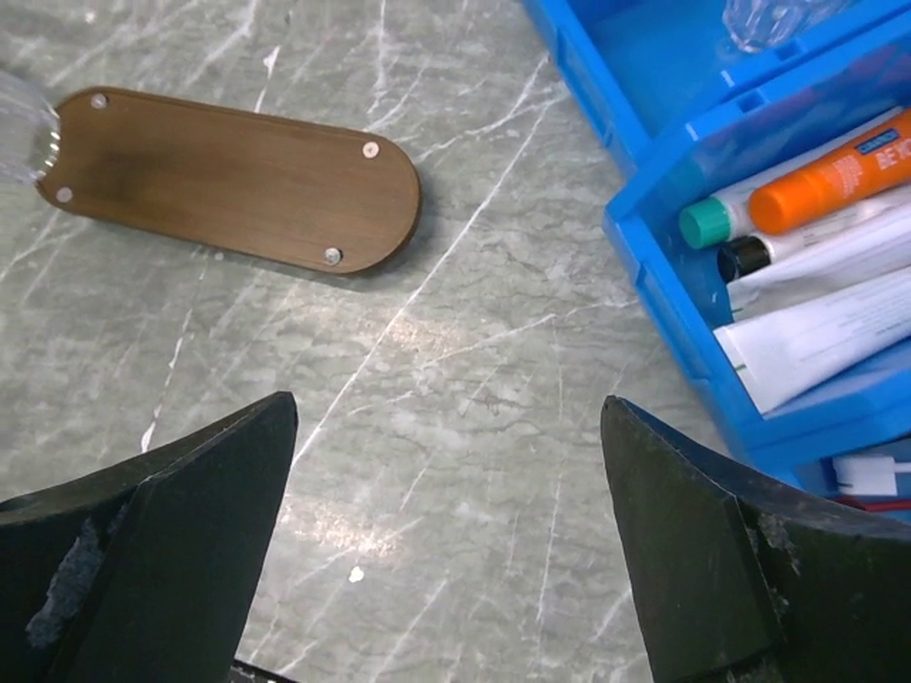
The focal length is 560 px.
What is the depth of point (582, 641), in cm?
33.0
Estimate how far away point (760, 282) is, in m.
0.311
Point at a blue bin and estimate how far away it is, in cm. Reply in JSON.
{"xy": [760, 124], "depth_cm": 27.6}
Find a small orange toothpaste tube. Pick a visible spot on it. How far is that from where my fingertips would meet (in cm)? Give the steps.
Where the fingertips would meet: pixel (445, 408), depth ≈ 14.9 cm
Small orange toothpaste tube: pixel (869, 164), depth ≈ 30.9 cm
Forward = object depth - fingertip depth = 30.9 - 14.9 = 16.0 cm
Right of the fingertips ≈ 23.0 cm
Down from the fingertips ≈ -11.6 cm
Straight-line distance = √(forward² + right² + down²) = √(16.0² + 23.0² + (-11.6)²) = 30.3 cm
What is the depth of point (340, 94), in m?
0.420
